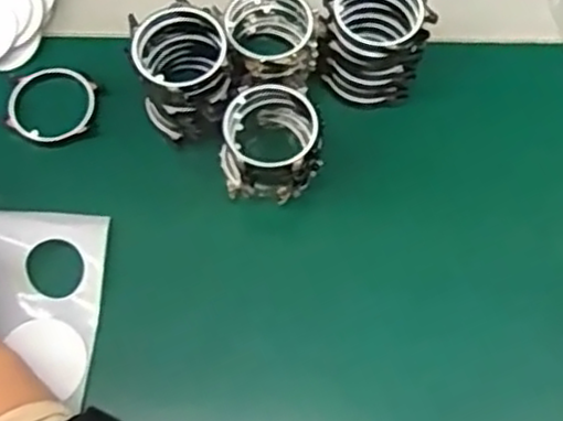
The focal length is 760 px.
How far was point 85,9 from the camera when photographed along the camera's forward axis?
439 millimetres

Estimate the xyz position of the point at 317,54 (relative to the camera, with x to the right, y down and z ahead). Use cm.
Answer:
(1.9, -8.2, 39.7)

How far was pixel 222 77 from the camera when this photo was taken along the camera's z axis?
37.0cm

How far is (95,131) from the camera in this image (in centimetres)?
40.5

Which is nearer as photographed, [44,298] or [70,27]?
[44,298]

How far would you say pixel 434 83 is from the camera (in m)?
0.42

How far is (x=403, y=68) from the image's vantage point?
397 millimetres

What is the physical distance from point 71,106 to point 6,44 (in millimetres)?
53

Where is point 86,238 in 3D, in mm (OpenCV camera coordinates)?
(-97, 14, 378)

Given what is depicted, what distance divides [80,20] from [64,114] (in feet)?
0.22

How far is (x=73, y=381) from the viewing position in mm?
358

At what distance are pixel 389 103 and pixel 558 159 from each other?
9.3 centimetres

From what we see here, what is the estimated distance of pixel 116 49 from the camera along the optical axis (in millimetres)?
423

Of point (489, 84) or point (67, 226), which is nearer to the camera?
point (67, 226)

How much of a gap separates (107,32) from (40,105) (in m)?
0.06

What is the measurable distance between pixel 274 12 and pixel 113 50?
0.305 ft

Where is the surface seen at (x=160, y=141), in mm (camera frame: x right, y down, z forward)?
(-64, -37, 402)

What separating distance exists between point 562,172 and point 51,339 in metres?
0.27

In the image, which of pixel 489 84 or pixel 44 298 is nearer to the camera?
pixel 44 298

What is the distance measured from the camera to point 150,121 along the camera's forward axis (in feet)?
1.33

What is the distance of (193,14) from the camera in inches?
14.65
